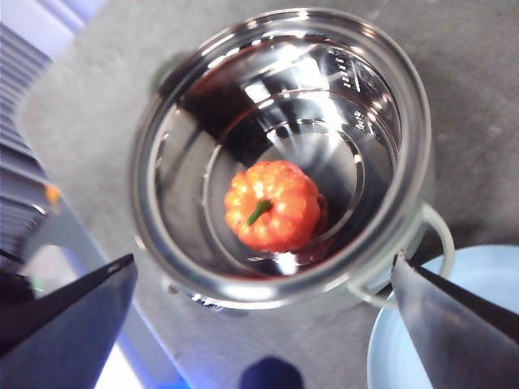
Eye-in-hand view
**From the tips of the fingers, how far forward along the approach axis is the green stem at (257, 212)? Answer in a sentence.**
The approach-axis offset between the TCP and the green stem at (257, 212) is 13.7 centimeters.

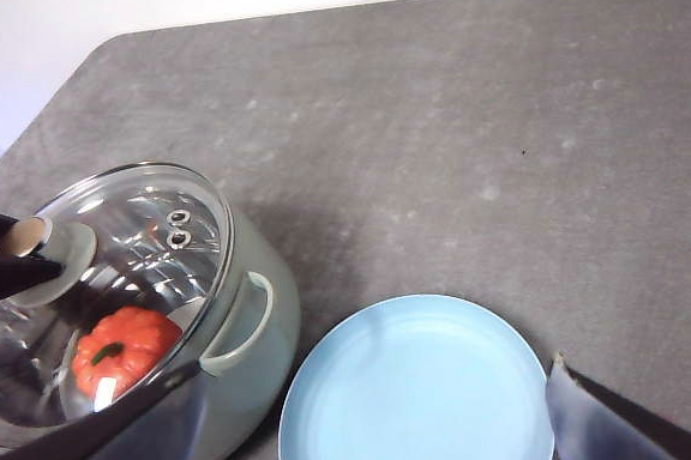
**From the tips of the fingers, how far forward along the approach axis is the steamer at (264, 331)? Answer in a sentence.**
The approach-axis offset between the TCP and the steamer at (264, 331) is 19.2 centimeters.

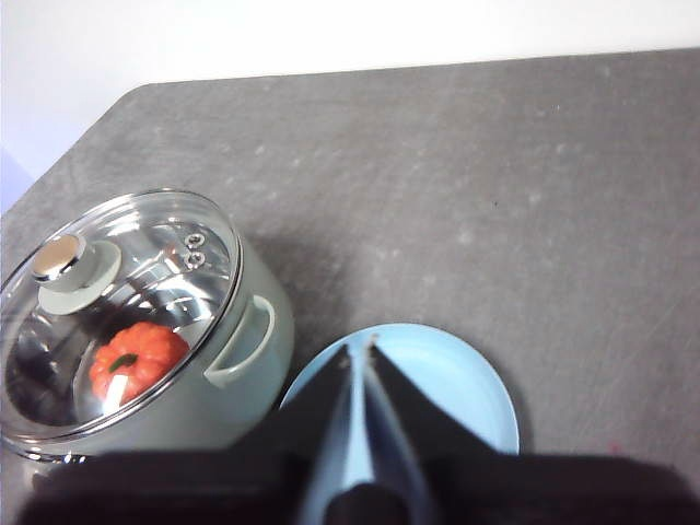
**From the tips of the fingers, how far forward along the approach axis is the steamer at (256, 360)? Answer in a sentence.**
The approach-axis offset between the TCP and the steamer at (256, 360) is 18.9 centimeters.

